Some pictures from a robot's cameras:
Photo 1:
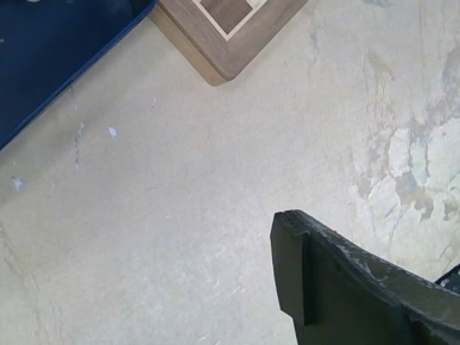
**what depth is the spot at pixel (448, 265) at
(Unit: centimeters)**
about 48.1 centimeters

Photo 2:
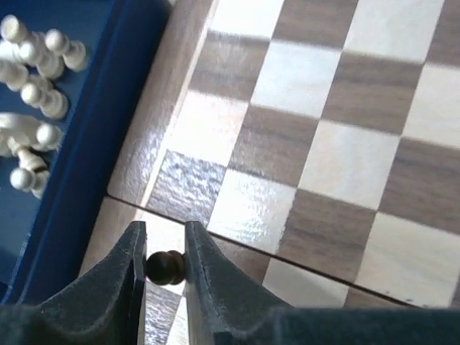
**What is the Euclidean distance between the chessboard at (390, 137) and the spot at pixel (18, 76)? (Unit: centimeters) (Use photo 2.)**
about 19.0 centimeters

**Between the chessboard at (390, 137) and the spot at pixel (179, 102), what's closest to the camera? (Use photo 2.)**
the chessboard at (390, 137)

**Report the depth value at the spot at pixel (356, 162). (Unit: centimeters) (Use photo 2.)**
about 17.7 centimeters

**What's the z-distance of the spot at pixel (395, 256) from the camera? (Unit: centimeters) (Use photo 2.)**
about 16.6 centimeters

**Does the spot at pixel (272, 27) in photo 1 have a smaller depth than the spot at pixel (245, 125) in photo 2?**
no

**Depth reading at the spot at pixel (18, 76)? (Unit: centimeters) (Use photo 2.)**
about 23.0 centimeters

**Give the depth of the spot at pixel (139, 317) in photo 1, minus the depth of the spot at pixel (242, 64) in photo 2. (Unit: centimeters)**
14.8 centimeters

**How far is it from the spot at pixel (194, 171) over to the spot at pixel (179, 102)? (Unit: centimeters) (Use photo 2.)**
about 3.4 centimeters

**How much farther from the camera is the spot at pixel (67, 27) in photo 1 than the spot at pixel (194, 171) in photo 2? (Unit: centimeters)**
13.2 centimeters

